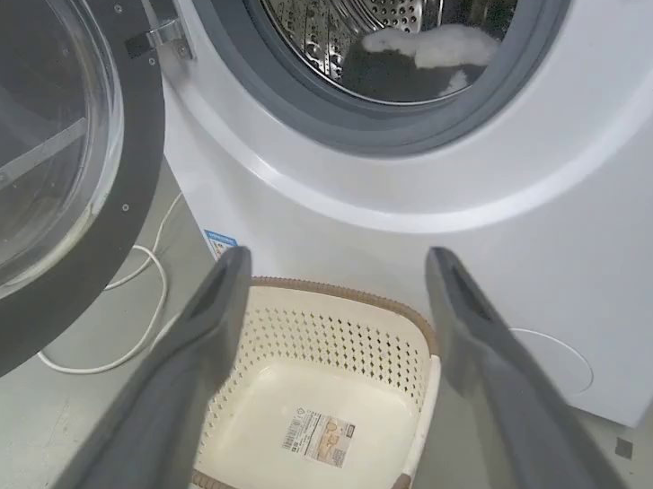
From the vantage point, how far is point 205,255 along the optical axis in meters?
0.862

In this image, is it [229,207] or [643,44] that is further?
[229,207]

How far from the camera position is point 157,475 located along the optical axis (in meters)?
0.061

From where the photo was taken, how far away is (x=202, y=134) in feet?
1.726

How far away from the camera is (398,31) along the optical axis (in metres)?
0.528

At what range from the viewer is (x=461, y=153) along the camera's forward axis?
0.377 m

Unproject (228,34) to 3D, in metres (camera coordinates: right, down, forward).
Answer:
(-0.097, -0.207, 0.428)

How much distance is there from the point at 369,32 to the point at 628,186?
359mm

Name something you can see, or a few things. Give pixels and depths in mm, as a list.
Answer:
- metal hinge (163, 38): 444 mm

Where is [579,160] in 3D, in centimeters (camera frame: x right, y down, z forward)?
(18.5, -6.2, 31.9)

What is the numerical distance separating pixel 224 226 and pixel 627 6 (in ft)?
1.720

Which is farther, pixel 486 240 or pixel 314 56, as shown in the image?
pixel 314 56

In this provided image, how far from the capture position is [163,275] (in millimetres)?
846

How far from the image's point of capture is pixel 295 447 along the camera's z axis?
1.777 ft

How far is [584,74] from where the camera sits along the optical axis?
0.945ft

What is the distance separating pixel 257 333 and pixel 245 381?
7.1cm

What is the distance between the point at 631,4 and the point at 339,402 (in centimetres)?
50.2

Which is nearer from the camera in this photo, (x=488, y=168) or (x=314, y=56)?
(x=488, y=168)
